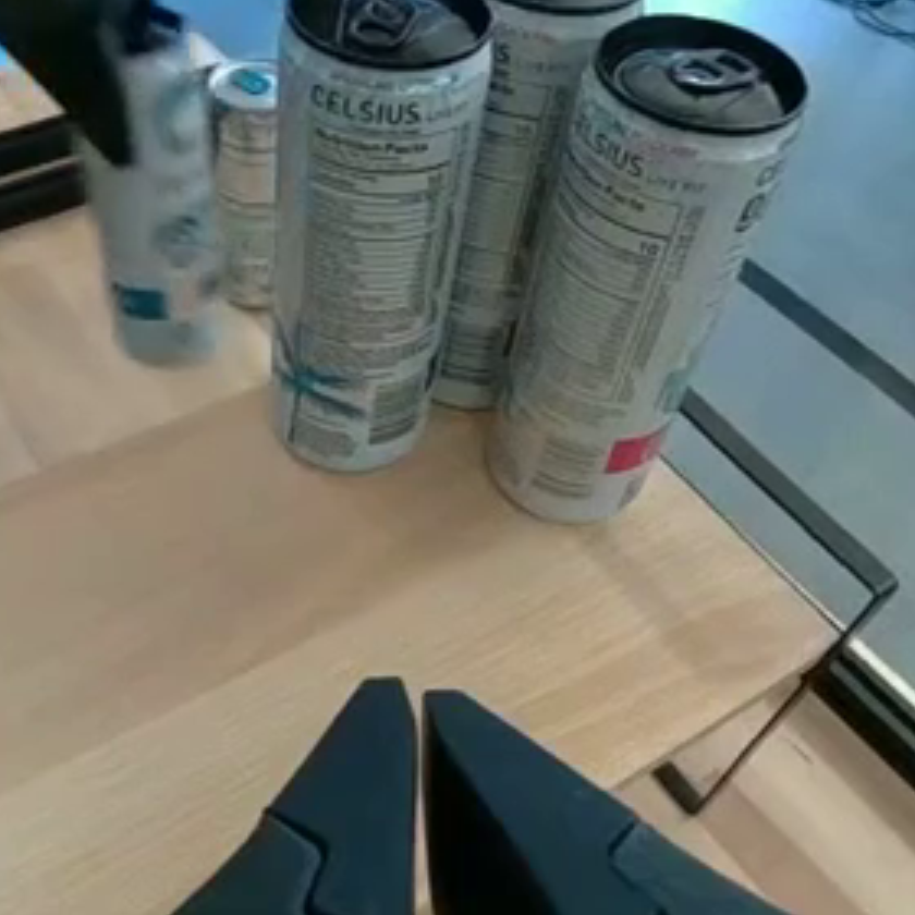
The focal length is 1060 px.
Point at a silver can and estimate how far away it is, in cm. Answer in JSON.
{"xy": [243, 80], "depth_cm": 55.9}
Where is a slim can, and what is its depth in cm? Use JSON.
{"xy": [148, 197], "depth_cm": 46.4}
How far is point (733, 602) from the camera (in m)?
0.361
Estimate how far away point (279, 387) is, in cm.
36.5
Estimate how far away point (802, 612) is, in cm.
36.1
